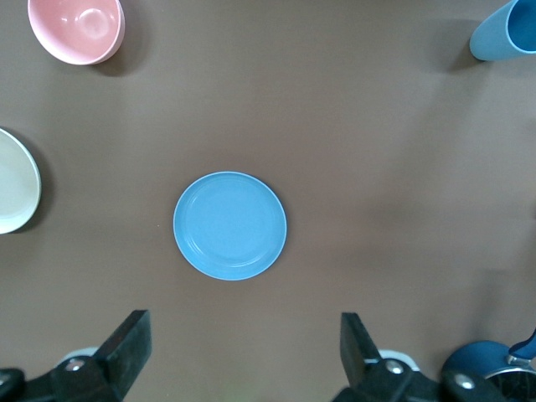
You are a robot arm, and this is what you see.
fingertips to the blue plate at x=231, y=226 along approach axis: 41.9cm.
sideways alignment to the blue plate: Left by 5.4cm.
